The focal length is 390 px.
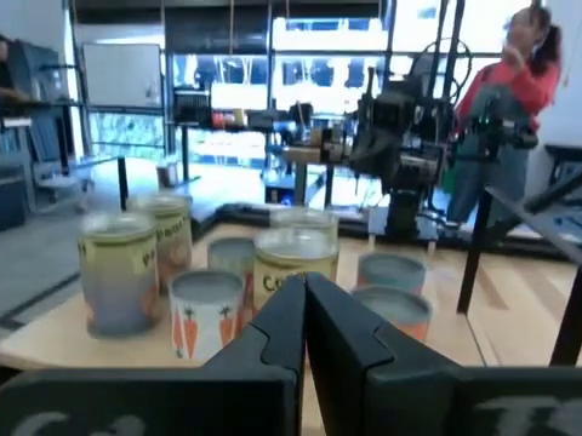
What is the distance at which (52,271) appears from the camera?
7.596 feet

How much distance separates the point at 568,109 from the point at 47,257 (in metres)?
4.47

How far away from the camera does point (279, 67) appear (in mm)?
4129

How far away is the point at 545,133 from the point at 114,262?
4.35 m

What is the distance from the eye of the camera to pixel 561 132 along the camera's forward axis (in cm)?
375.5

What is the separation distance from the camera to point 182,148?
14.167ft

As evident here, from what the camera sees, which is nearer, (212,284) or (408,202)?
(212,284)

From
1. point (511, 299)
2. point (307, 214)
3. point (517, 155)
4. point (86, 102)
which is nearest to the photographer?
point (307, 214)

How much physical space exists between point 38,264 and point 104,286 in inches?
100.76

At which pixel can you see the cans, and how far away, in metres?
(121, 273), 0.313 metres

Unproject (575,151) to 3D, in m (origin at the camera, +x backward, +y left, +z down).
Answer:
(-3.777, -2.614, -0.610)

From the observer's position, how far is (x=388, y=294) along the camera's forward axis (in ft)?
1.09

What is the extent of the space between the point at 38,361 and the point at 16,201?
337.3cm

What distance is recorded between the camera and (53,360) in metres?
0.30

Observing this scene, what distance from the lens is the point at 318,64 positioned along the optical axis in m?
4.06

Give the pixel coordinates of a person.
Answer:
[503,84]

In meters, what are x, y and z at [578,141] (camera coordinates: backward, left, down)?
(-3.749, -2.626, -0.705)

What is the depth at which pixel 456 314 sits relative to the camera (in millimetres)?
414

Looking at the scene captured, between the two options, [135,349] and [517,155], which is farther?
[517,155]
